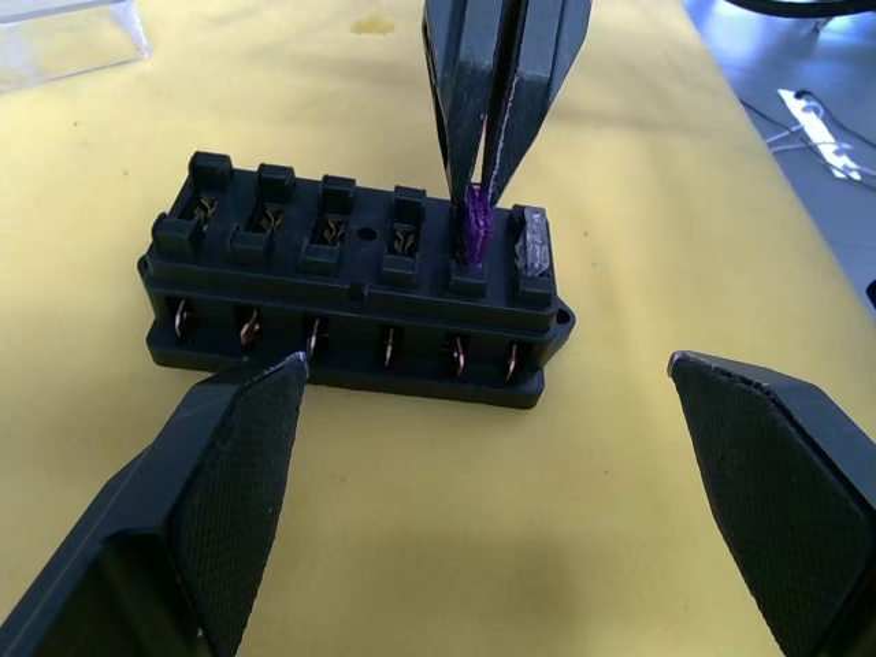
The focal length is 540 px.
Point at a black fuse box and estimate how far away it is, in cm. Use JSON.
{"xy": [266, 266], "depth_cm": 11.7}
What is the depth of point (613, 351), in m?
0.147
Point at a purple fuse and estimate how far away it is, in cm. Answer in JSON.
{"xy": [479, 212], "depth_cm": 12.3}
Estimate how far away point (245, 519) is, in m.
0.073
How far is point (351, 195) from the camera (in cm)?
13.0
